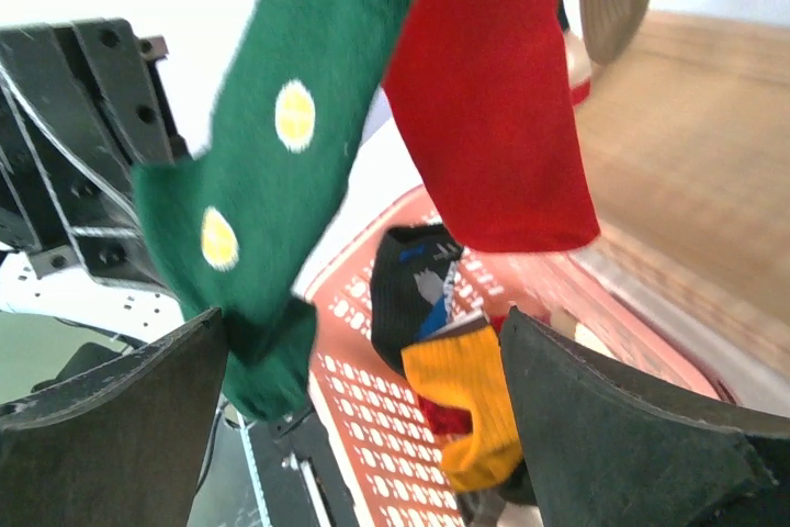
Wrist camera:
How far to go forward till I'm level with the red sock near [494, 132] in cm? Digits only. -> 8.3
Is the green sock near [263, 198] within a radius of 9 cm around the gripper fingertips? -> yes
Side of the red sock near [494, 132] with respect to the end effector: left or right? -> right
